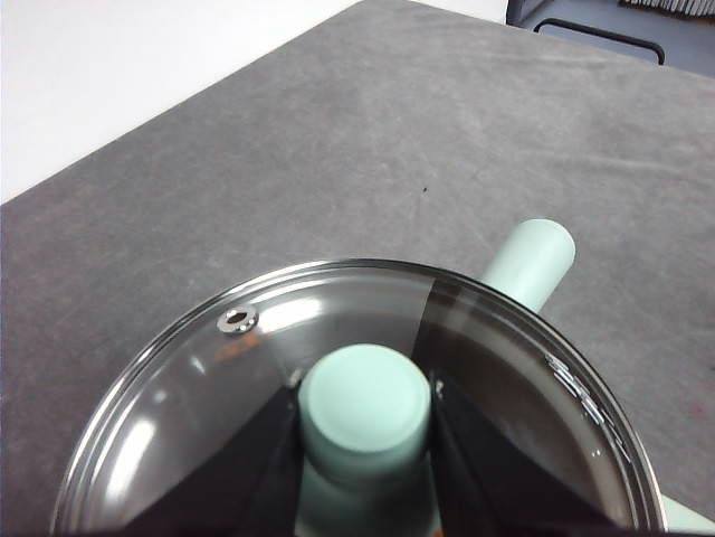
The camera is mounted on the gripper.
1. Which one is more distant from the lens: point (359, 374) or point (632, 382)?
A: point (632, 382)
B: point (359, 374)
A
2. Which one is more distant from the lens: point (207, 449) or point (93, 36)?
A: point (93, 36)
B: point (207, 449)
A
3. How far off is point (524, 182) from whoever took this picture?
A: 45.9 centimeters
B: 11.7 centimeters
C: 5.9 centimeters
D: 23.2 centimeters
A
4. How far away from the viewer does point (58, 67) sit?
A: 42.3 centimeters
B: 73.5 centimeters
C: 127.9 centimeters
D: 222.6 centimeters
A
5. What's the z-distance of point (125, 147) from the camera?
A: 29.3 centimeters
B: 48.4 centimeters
B
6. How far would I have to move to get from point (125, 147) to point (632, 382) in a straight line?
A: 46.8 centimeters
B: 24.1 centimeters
A
